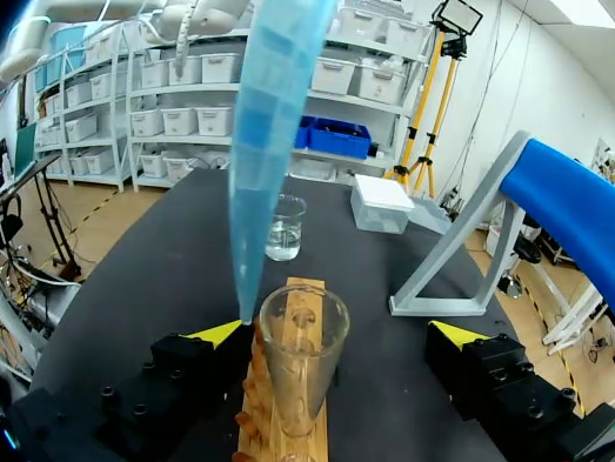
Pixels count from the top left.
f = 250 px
Measured from the camera, is the point at 352,282 farther than the point at 361,37? Yes or no?
Answer: no
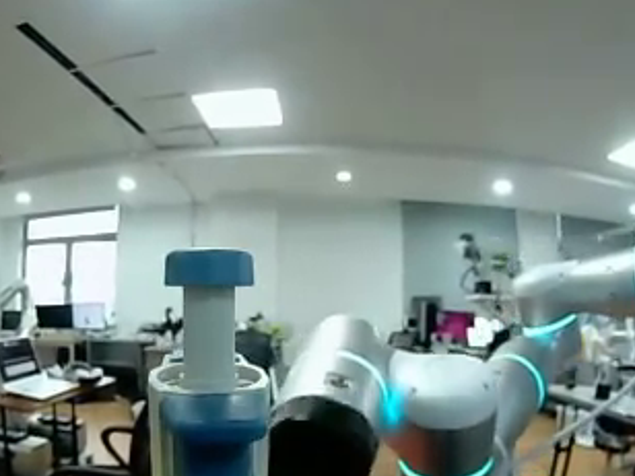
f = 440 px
Measured from the camera, is the point at 409,62 farther than the point at 396,112? Yes or no?
Answer: no
